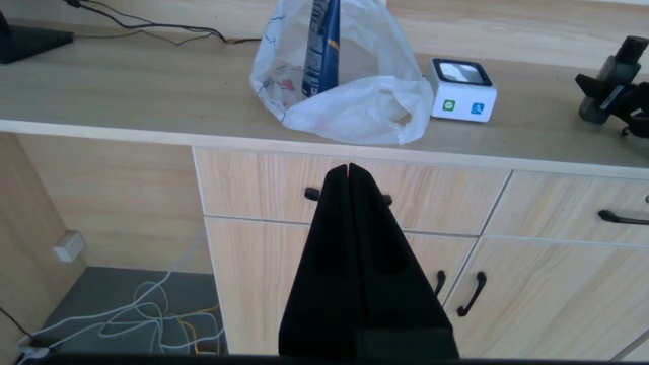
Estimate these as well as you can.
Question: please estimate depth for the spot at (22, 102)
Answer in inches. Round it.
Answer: ~18 inches

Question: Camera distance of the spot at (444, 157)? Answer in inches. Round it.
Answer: ~18 inches

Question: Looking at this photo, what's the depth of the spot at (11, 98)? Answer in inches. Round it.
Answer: ~19 inches

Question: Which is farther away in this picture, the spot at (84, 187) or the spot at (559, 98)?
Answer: the spot at (84, 187)

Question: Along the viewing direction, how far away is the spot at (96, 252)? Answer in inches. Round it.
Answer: ~51 inches

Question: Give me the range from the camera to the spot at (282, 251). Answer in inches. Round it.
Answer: ~23 inches

